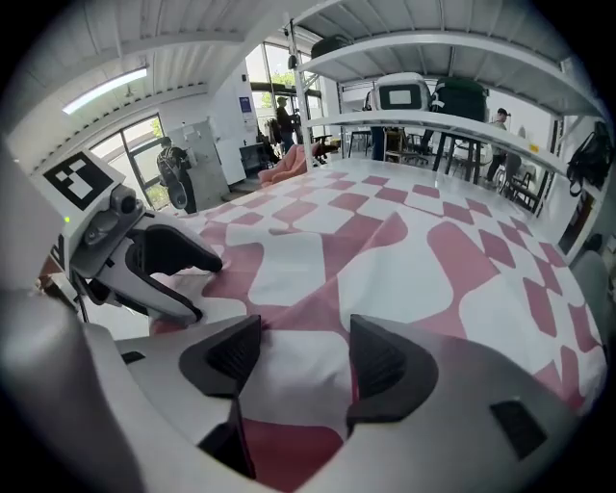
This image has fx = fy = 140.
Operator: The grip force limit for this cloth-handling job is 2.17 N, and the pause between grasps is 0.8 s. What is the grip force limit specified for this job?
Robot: The specified grip force limit is 2.17 N.
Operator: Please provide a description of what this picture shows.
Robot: A wide-angle view from a gripper shows a checkered cloth spread over a table, with a second gripper at the left, and shelving and several people in a bright workshop-like room behind.
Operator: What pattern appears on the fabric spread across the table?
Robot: The fabric bears a checkered pattern of dusky red and white.
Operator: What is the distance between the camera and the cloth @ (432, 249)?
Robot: 15.1 cm.
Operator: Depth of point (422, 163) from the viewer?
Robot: 283.6 cm.
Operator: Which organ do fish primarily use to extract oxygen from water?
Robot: Fish primarily use their gills to extract oxygen from water.
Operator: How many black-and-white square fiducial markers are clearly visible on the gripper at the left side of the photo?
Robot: One such marker is clearly visible.
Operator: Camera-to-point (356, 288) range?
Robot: 10.9 cm.
